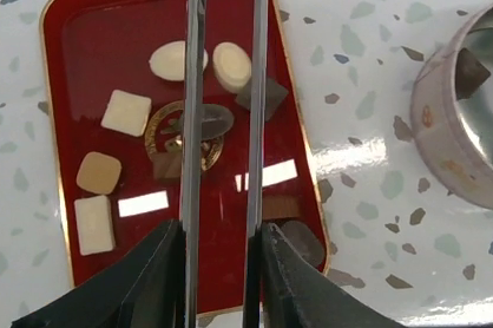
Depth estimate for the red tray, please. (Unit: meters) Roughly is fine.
0.34
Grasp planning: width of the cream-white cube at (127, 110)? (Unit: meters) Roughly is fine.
0.03
